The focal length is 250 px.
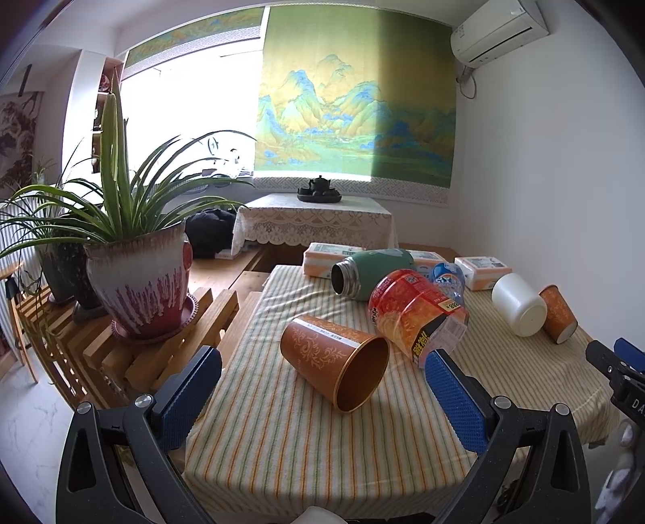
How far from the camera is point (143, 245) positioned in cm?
21.7

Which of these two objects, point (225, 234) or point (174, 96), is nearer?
point (225, 234)

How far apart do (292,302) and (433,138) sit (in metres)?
1.75

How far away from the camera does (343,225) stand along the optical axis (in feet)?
3.58

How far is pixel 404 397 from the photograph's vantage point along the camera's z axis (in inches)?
8.38

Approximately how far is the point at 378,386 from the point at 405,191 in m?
1.71

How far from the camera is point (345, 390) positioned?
21.8 centimetres

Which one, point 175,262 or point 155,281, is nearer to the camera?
point 155,281

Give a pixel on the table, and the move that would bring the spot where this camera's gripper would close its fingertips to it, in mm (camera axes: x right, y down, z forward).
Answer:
(282, 443), offset (-33, 101, 32)

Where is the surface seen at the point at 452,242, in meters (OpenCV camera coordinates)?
(1.025, -0.252, 1.789)

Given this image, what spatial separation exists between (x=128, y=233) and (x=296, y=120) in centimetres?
163.1

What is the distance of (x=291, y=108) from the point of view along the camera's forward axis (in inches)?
57.45

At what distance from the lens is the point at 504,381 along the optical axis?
218 mm

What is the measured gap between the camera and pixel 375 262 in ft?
1.17

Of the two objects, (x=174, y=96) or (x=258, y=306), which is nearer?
(x=258, y=306)

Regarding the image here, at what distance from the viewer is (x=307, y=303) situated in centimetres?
37.0

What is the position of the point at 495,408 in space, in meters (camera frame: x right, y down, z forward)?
(0.057, 0.044, 0.058)

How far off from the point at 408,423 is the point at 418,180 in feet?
5.83
